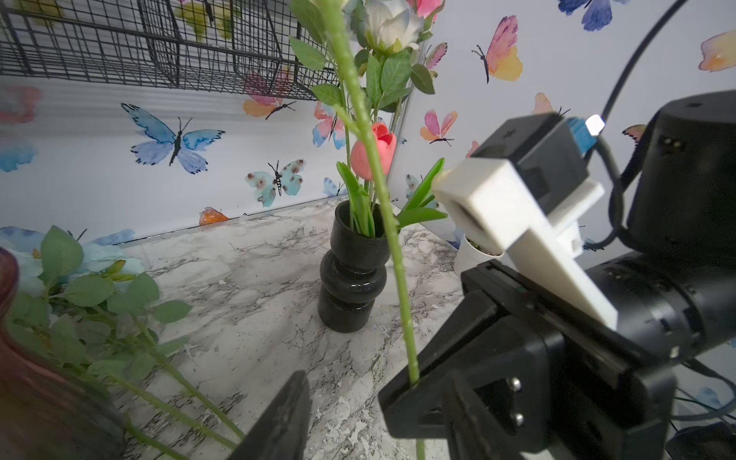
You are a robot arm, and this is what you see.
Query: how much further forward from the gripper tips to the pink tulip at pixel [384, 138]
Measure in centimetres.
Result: 14.7 centimeters
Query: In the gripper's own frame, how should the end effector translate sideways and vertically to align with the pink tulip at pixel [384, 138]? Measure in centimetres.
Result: right by 1.0 centimeters / up by 6.0 centimeters
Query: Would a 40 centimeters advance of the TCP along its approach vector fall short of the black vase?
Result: no
